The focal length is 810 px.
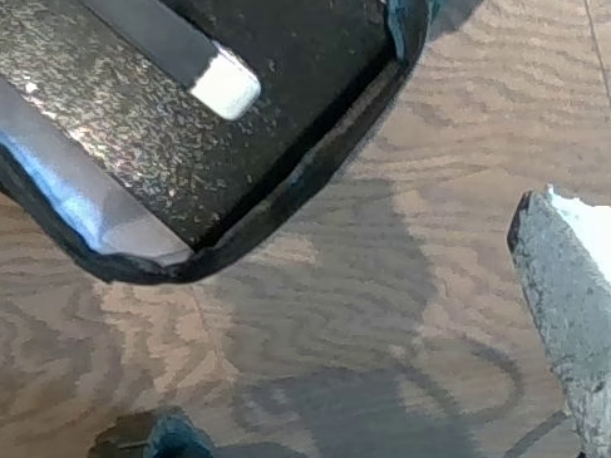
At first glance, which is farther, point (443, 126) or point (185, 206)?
point (443, 126)

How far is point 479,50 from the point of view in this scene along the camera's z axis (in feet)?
1.778

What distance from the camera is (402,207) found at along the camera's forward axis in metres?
0.576

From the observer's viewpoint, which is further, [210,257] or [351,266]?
[351,266]

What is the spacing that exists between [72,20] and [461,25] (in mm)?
251

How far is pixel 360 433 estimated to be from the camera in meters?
0.630

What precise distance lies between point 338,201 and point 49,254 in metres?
0.229

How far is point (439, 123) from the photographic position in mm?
557

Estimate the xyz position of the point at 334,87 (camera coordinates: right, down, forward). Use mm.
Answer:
(12, -70, 416)

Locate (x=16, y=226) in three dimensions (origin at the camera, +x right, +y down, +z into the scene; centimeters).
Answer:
(-22.8, -0.2, 61.4)

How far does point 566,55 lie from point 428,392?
247 mm

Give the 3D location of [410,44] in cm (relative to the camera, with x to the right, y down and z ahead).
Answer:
(4.6, -8.4, 39.0)

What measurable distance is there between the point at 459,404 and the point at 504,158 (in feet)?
0.598

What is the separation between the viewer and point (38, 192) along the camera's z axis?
0.439 m

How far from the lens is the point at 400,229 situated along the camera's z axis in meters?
0.581

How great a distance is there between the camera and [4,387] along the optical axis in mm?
660

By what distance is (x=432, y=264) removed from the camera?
586 millimetres

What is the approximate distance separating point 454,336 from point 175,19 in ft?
1.041

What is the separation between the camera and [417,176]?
1.866 ft

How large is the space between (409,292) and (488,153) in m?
0.109
